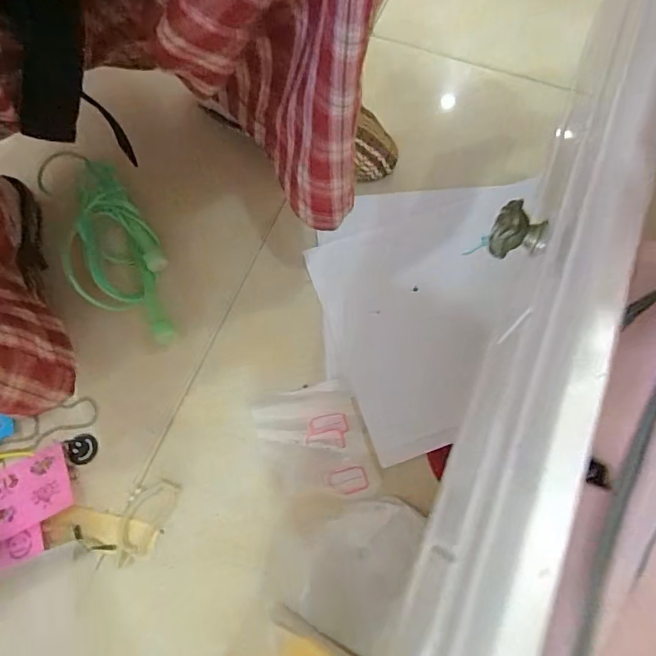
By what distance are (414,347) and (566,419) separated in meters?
0.29

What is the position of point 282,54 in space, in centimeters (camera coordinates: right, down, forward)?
(-3.3, -19.9, 35.5)

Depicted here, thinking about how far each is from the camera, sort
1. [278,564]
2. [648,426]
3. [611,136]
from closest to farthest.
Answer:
[648,426] < [611,136] < [278,564]

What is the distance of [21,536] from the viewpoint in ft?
1.31

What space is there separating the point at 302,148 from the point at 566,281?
0.685ft

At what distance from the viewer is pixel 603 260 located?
0.17m

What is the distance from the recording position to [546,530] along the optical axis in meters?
0.15

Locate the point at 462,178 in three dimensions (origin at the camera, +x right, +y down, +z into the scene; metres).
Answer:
(0.141, -0.157, 0.512)

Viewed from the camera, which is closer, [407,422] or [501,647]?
[501,647]

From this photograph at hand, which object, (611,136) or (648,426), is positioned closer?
(648,426)

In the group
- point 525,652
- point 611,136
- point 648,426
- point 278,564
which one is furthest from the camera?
point 278,564

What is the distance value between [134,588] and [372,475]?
0.22 metres

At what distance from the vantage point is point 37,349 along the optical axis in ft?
1.08

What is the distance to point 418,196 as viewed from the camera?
1.694ft

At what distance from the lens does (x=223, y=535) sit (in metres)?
0.41

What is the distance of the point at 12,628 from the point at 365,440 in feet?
1.06

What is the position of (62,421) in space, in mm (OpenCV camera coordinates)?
(-243, 86, 447)

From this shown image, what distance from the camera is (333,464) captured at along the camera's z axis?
0.42 m

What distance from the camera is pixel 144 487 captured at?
0.42 meters

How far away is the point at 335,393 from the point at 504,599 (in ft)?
1.00

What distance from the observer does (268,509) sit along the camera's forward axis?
1.364 ft

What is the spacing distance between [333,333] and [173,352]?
15.4cm

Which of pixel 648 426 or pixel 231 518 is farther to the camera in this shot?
pixel 231 518
